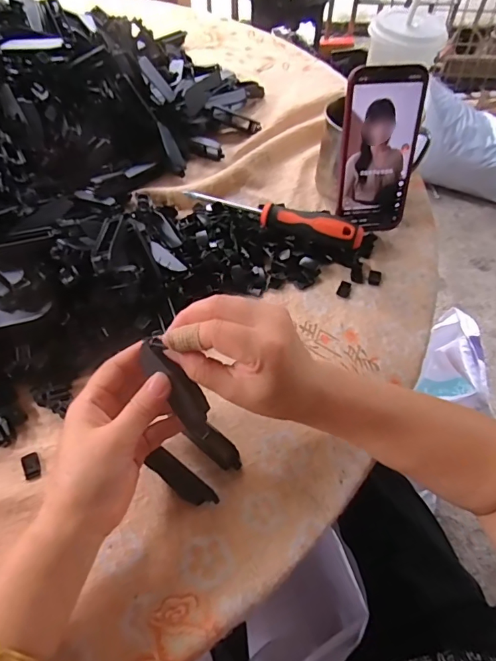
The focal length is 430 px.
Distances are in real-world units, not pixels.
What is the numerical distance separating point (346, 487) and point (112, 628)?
0.622ft

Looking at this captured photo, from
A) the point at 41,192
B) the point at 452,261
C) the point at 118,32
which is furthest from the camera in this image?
the point at 452,261

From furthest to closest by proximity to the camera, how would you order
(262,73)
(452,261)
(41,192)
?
(452,261) > (262,73) > (41,192)

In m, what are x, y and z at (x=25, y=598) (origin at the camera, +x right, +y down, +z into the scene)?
(-0.122, 0.147, 0.235)

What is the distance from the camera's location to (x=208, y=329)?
0.893 feet

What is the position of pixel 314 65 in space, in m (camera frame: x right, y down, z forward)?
(0.105, -0.422, 0.683)

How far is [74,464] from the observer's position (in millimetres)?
258

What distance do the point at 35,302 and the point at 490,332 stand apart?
4.213 feet

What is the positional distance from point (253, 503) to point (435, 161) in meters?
1.441

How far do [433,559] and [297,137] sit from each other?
544mm

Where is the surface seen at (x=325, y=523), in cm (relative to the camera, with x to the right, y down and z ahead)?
(5.8, 14.5, 32.0)

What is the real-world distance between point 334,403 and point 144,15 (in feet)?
2.666

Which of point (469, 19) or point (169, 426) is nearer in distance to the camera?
point (169, 426)

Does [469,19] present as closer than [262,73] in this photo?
No

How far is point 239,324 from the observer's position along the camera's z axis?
0.890 feet

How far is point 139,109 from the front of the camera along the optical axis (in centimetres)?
51.4

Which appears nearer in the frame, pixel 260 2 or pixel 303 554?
pixel 303 554

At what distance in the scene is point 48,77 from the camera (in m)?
0.473

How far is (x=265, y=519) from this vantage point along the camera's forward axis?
0.321 metres

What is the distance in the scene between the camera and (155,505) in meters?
0.326

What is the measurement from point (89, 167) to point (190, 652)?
0.481 metres

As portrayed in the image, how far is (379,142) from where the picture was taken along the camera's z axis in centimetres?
43.1

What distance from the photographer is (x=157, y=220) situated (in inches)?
18.18
